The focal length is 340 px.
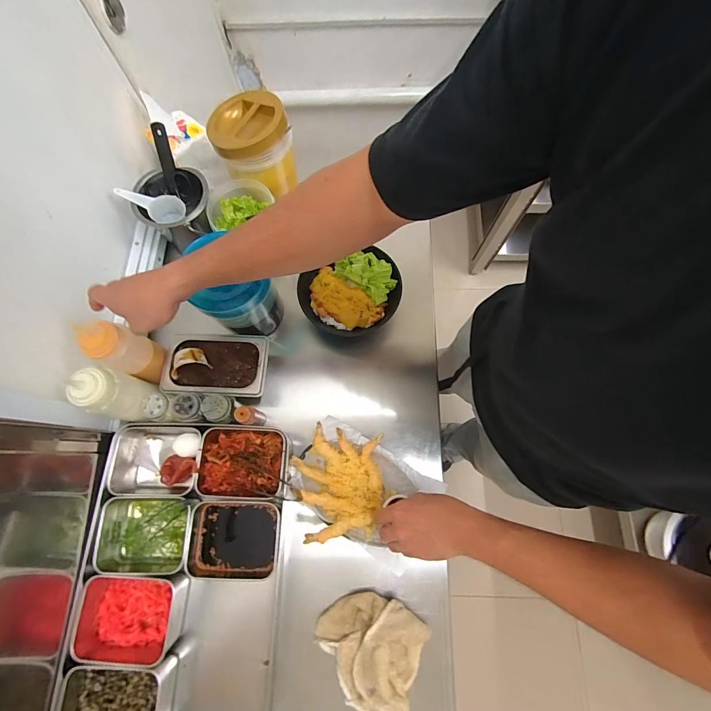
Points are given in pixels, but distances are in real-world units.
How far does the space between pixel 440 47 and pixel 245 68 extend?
0.677 meters

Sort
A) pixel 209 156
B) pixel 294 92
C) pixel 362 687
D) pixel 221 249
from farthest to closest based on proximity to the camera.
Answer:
pixel 294 92, pixel 209 156, pixel 362 687, pixel 221 249

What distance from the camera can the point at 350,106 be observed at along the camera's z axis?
1329 millimetres

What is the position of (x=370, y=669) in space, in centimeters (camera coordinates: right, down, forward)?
(2.1, 44.9, 49.0)

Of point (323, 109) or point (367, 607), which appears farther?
point (323, 109)

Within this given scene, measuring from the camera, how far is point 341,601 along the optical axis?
51.8 centimetres

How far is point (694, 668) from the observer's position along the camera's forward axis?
0.264m

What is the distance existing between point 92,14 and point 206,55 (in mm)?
805

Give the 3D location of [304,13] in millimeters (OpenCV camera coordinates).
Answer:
(-154, -1036, 1038)

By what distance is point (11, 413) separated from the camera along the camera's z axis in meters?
0.442

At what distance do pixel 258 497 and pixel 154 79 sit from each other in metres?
1.498

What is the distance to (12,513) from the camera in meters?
0.521

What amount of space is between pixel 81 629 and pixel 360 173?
0.706 metres

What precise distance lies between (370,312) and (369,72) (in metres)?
1.098

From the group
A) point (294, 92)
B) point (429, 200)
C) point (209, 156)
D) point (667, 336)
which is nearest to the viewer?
point (667, 336)

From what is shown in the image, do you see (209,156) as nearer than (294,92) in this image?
Yes

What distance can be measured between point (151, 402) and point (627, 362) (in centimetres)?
57.2

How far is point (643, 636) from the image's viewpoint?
0.936 feet

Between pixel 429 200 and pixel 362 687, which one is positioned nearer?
pixel 429 200

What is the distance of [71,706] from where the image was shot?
480mm

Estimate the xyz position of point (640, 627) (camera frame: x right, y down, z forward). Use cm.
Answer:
(23.9, 22.8, 28.7)

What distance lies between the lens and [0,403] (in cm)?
43.0

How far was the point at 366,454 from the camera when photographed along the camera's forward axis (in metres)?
0.549
